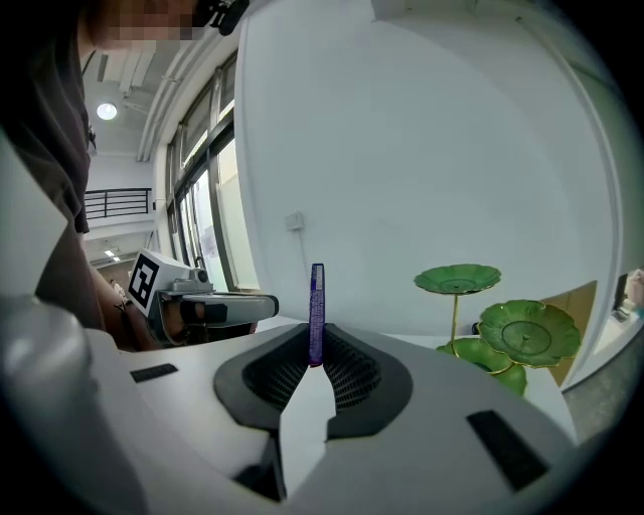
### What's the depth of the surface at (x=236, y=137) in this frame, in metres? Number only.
0.843

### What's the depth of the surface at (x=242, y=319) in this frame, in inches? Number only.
5.6

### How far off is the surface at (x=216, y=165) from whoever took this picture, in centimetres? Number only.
156.5

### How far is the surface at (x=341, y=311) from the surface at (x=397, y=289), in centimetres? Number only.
29.3

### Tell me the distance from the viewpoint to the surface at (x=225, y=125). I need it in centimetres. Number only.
124.6

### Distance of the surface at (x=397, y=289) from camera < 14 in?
No.

